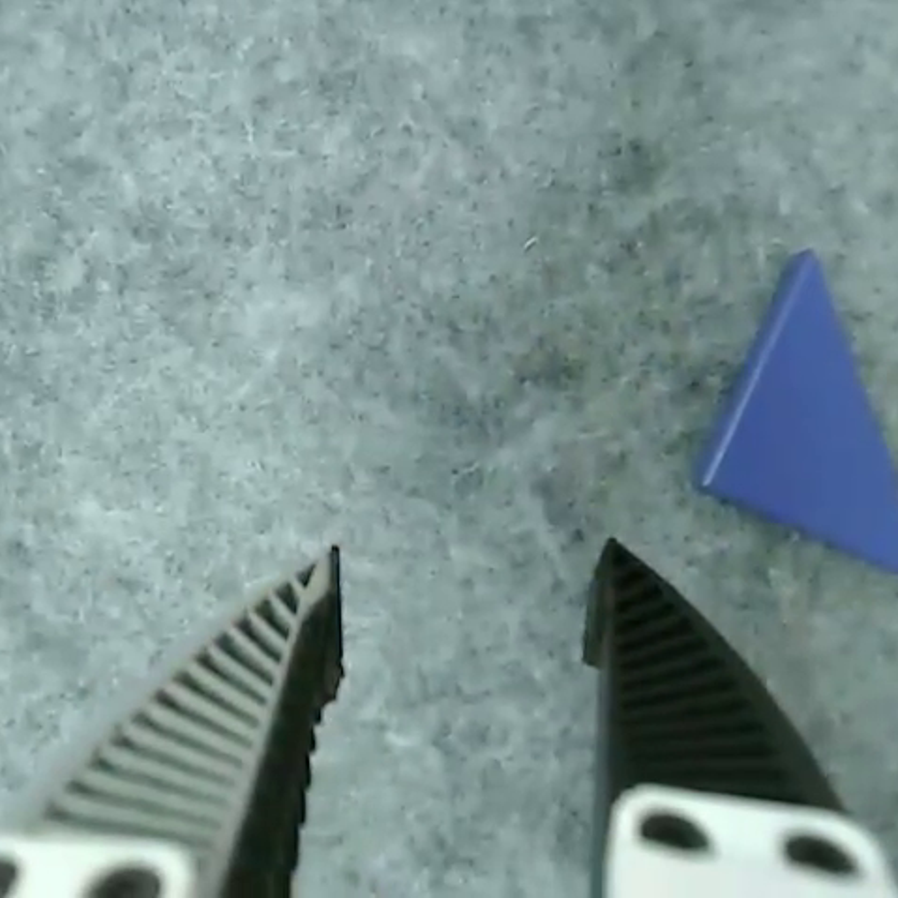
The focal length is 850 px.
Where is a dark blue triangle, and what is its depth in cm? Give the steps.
Location: (812, 420)
Edge pixels: (698, 479), (874, 414)
Apparent span = sqrt((874 - 698)^2 + (479 - 414)^2) = 188 px
True span ≈ 3.6 cm
Depth = focal length * true span / apparent span = 850 * 3.6 / 188 = 16.3 cm
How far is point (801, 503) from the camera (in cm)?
16.4
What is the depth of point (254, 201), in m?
0.165
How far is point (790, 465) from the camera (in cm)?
16.3
